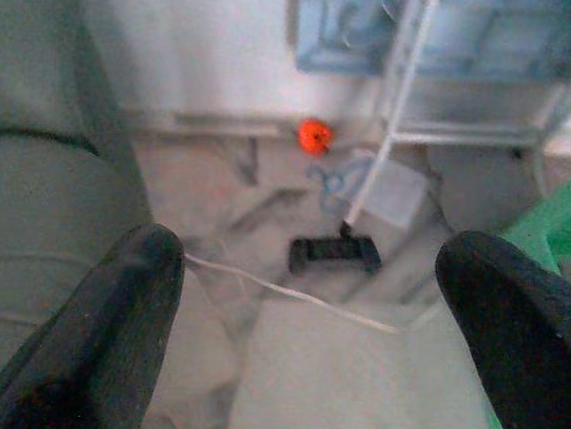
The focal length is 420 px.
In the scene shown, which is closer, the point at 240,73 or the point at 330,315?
the point at 330,315

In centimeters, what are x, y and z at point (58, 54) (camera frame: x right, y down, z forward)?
(-28.8, -20.3, 53.0)

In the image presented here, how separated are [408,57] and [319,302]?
0.53 metres

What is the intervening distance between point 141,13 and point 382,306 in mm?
833

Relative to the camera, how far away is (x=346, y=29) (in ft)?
2.78

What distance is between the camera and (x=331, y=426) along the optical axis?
767mm

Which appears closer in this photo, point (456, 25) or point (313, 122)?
point (456, 25)

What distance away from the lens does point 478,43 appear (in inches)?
34.58

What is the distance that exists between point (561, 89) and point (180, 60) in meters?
0.90

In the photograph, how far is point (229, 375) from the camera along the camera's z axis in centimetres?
81.7

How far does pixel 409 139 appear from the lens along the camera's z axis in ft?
3.01

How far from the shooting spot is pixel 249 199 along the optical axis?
1.06 metres

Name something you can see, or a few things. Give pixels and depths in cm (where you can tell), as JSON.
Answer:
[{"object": "white cable", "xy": [304, 297]}, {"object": "black bracket", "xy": [334, 253], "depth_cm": 93.5}]

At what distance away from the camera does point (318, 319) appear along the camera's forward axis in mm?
879

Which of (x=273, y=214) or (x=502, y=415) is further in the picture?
(x=273, y=214)

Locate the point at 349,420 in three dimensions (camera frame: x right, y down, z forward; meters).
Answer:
(0.121, 0.387, 0.774)

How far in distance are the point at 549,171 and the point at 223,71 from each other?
0.93 meters

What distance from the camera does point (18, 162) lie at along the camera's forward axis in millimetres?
504
